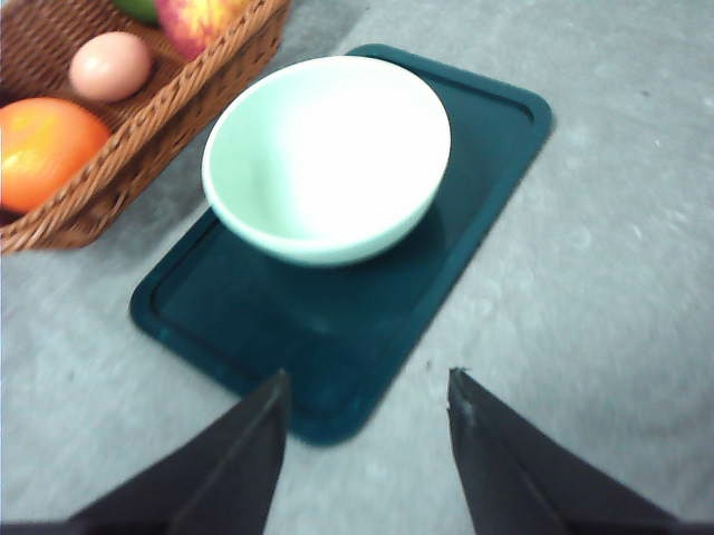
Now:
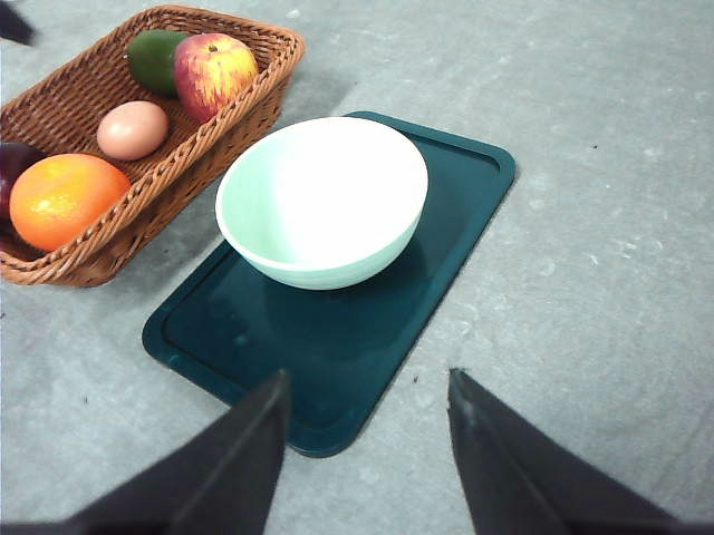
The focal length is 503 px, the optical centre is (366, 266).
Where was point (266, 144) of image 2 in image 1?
[261, 90]
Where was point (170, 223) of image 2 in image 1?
[158, 176]
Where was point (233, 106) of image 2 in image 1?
[223, 41]
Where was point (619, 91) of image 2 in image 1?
[675, 25]
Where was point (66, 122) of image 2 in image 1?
[37, 55]
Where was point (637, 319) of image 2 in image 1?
[682, 303]
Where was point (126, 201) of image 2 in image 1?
[102, 158]
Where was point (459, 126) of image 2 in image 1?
[486, 64]
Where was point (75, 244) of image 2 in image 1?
[46, 209]
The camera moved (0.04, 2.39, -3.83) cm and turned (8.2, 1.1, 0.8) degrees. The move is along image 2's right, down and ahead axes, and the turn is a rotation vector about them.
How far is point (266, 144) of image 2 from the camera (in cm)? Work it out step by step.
Same point in image 1: (261, 90)
Lens distortion: small
Without the rotation = (261, 90) rotated by (-8.2, -1.1, -0.8) degrees = (253, 168)
Parallax in y = 168 − 144 = 24 px
Pixels from centre = 168 − 266 = -98 px
Depth = (focal length × move down − pixels from centre × move ahead) / parallax = (503 × 2.39 − (-98) × (-3.83)) / 24 = (1202.17 − 375.34) / 24 = 826.83 / 24 = 34.5 cm
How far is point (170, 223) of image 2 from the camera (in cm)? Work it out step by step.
Same point in image 1: (158, 176)
Lens distortion: small
Without the rotation = (158, 176) rotated by (-8.2, -1.1, -0.8) degrees = (149, 251)
Parallax in y = 251 − 223 = 28 px
Pixels from centre = 251 − 266 = -15 px
Depth = (focal length × move down − pixels from centre × move ahead) / parallax = (503 × 2.39 − (-15) × (-3.83)) / 28 = (1202.17 − 57.45) / 28 = 1144.72 / 28 = 40.9 cm
